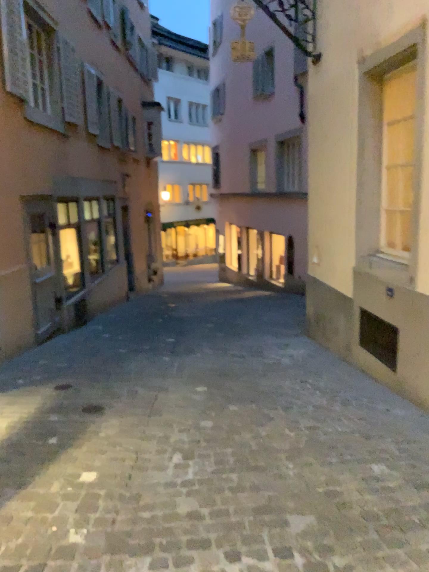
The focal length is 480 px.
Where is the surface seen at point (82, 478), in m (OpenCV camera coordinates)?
(-0.74, 1.12, 2.69)

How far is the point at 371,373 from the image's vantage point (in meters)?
4.44

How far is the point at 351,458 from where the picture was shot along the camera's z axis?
2.83m

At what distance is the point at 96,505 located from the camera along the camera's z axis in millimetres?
2416

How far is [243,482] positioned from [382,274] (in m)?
2.31

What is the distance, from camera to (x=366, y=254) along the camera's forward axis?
4691mm

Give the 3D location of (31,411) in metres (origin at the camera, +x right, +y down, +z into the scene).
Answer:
(-1.47, 1.06, 3.84)

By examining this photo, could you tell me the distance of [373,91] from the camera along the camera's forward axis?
452 cm

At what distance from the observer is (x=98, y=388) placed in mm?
4449

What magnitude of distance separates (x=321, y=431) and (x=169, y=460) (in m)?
1.06

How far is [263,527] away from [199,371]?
2835mm

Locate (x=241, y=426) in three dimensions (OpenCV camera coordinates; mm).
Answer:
(198, 1048, 3395)

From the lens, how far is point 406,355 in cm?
373

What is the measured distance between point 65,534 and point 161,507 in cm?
47

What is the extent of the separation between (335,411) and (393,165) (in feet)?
7.56

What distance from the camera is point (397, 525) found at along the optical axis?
2.15 m

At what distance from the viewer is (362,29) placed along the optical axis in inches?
174

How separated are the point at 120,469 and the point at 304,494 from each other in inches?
42.1
